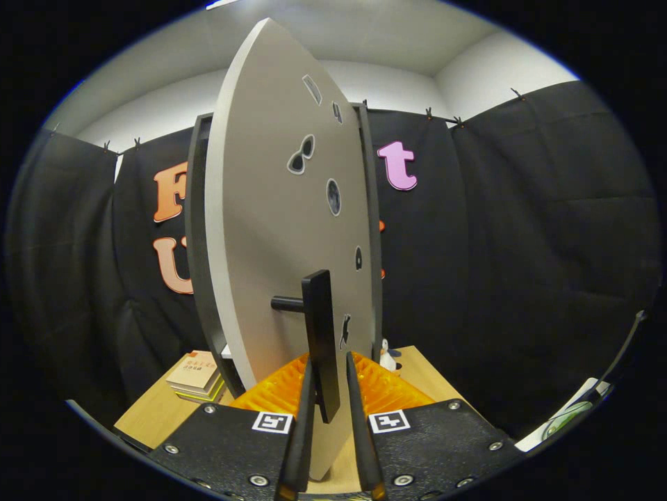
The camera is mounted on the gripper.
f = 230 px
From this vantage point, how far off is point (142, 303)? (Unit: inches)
32.5 in

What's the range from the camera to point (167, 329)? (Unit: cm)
84.5 cm

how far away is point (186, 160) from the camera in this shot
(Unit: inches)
32.8 in

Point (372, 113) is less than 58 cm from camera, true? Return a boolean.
false

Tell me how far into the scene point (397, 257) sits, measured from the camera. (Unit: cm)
93.9 cm

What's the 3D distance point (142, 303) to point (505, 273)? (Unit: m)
1.801 m

